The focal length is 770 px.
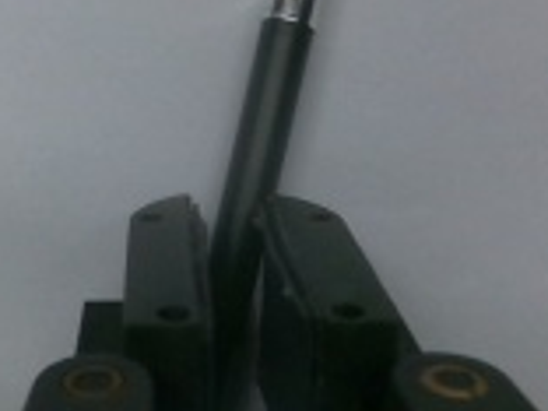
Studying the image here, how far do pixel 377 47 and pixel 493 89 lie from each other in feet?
0.058

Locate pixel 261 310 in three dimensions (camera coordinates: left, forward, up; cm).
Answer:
(0.2, 8.7, -1.2)

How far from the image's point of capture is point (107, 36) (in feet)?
0.369

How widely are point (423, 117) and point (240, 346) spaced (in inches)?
1.78

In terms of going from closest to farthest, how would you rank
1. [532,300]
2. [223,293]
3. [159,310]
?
[159,310], [223,293], [532,300]

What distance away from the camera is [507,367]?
114mm

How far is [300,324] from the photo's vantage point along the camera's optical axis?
0.074 m

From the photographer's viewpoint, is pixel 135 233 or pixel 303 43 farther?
pixel 303 43

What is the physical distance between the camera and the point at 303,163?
114 mm

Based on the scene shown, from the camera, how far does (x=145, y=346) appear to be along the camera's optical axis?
0.221ft

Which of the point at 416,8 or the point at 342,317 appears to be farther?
the point at 416,8

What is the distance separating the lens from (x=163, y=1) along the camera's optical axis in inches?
4.46

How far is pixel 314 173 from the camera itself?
4.47 inches

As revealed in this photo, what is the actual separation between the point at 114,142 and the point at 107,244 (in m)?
0.015

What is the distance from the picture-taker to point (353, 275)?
78 millimetres

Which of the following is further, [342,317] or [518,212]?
[518,212]

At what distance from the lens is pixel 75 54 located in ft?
0.367

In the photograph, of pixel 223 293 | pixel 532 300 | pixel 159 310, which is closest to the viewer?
pixel 159 310

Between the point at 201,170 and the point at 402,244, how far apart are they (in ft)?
0.101

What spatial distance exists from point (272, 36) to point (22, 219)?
0.045m

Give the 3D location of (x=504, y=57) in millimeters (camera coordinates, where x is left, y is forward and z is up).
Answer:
(-33, 117, 21)

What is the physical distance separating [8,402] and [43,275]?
0.019 m

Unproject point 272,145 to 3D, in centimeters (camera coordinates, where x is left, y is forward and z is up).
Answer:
(0.1, 11.2, 0.9)
